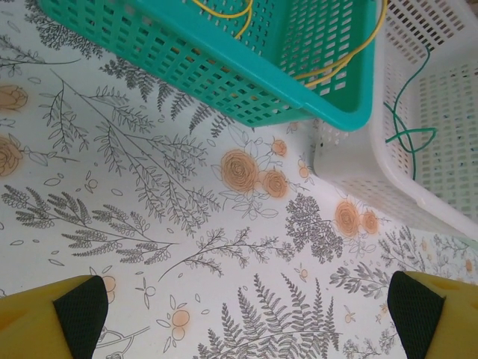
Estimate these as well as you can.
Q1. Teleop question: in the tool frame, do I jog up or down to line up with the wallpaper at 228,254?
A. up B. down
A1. B

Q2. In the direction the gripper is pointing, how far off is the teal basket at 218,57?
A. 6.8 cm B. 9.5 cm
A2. B

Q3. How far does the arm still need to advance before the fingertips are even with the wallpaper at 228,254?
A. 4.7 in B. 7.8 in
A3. A

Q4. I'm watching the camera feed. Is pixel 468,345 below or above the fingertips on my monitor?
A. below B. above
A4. A

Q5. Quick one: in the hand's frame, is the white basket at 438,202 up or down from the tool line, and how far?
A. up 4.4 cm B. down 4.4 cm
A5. B

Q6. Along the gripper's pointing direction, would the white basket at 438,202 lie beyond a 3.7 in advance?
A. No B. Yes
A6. B

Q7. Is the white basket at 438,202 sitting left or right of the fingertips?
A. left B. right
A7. B

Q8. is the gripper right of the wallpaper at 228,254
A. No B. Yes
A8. B

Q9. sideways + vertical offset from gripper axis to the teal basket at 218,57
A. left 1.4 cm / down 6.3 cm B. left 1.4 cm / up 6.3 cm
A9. B

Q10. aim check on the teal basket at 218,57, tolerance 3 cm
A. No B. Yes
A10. A

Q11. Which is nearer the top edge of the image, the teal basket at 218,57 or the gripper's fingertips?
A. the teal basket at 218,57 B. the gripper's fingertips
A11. A

